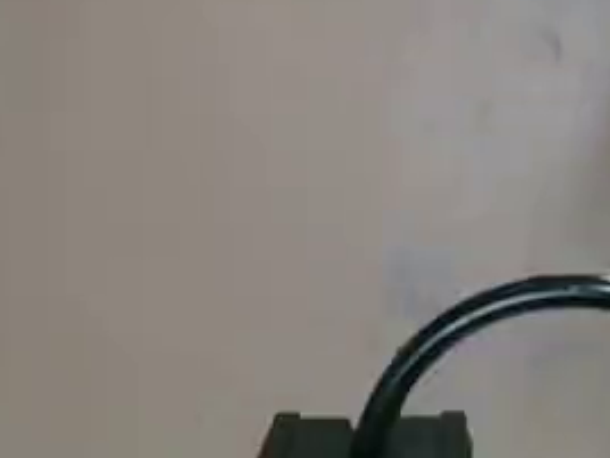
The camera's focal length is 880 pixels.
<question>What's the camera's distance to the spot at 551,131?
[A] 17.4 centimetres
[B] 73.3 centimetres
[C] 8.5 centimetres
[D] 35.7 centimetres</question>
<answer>D</answer>
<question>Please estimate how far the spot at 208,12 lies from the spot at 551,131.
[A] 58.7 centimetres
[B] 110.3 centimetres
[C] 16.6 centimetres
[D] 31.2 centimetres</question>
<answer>C</answer>
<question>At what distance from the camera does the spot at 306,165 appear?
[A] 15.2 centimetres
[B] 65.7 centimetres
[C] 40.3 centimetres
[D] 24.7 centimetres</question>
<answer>C</answer>
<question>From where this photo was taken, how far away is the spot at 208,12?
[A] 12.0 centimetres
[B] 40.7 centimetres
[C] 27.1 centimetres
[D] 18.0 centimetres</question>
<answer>B</answer>
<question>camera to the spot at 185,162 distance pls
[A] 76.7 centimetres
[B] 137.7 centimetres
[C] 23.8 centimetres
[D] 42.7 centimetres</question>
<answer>D</answer>
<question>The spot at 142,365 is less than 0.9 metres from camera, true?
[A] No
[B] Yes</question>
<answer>B</answer>
